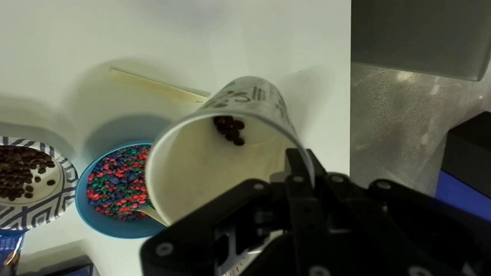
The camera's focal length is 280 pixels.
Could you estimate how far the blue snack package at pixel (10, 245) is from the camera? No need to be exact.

42 cm

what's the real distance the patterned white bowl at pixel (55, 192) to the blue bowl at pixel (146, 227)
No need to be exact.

14 cm

